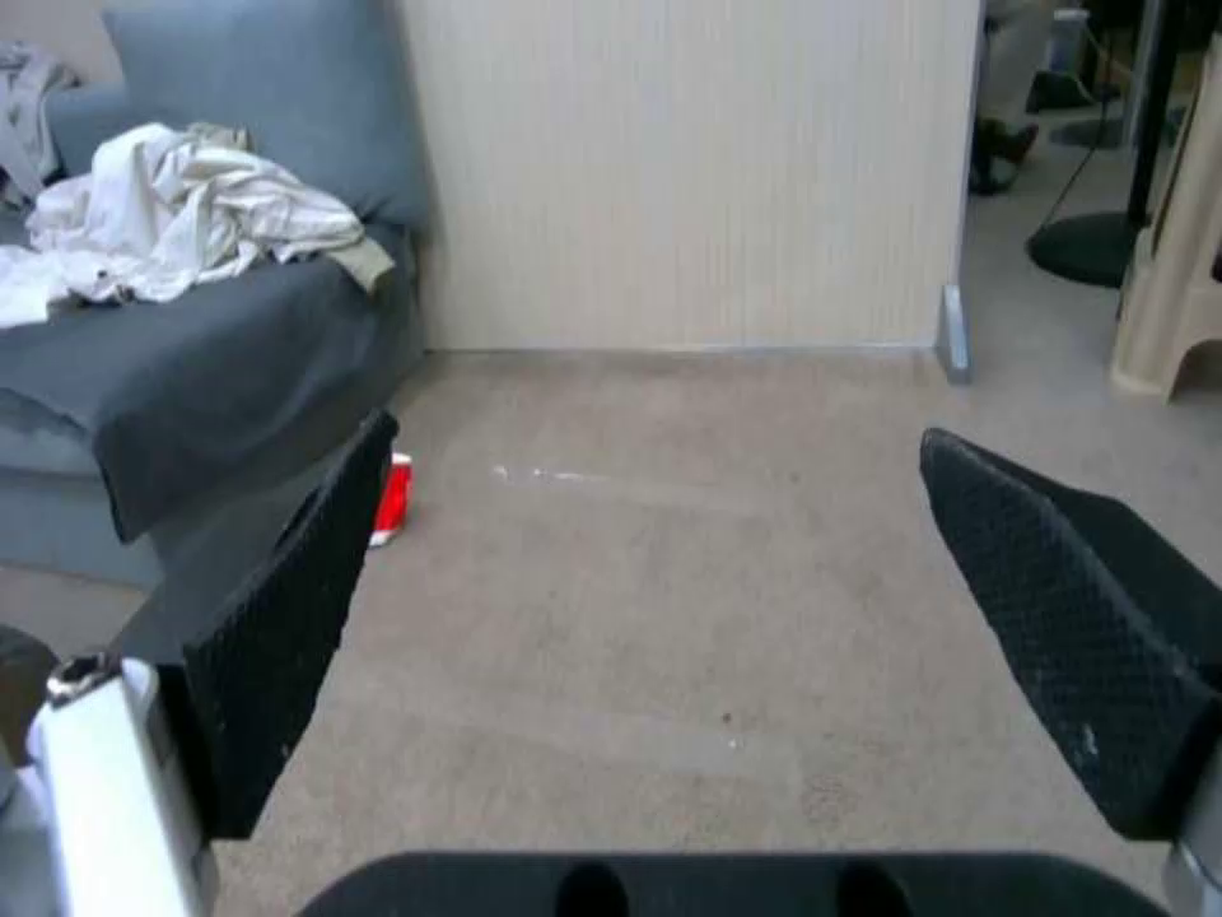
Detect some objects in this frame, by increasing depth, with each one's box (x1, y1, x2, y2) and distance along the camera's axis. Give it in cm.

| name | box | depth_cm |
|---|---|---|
| gray sofa | [0, 87, 423, 586] | 85.6 |
| beige plastic stool | [1111, 38, 1222, 400] | 99.8 |
| white crumpled cloth | [0, 124, 393, 327] | 113.9 |
| blue-gray cushion | [104, 0, 428, 228] | 123.1 |
| beige partition panel | [398, 0, 979, 349] | 129.7 |
| blue-gray cushion | [46, 84, 150, 176] | 142.3 |
| black round stand base | [1027, 213, 1138, 289] | 146.3 |

